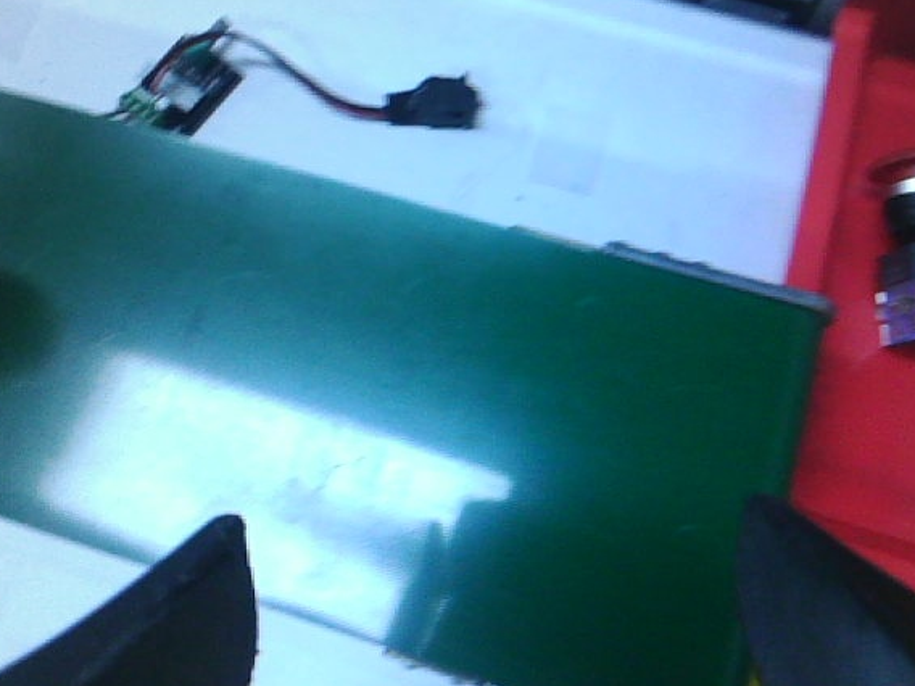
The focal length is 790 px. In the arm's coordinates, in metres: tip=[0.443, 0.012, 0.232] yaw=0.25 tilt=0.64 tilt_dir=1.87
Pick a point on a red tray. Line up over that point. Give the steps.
Red tray: pixel (901, 474)
Where the gripper would land: (519, 575)
Error right in the image ~ 0.151 m
Error up in the image ~ 0.037 m
Image right, in the arm's axes = (cos(yaw), sin(yaw)) = (cos(0.25), sin(0.25)) = (0.969, 0.247)
Image up, in the arm's axes = (-sin(yaw), cos(yaw)) = (-0.247, 0.969)
Move = error right * image right + error up * image up = 0.151 * (0.969, 0.247) + 0.037 * (-0.247, 0.969) = (0.137, 0.073) m
Target = tip + move = (0.443, 0.012) + (0.137, 0.073) = (0.580, 0.085) m
Length of the move = sqrt(0.137**2 + 0.073**2) = 0.155 m
Already lined up (within 0.02 m)? 0.155 >= 0.02, so no
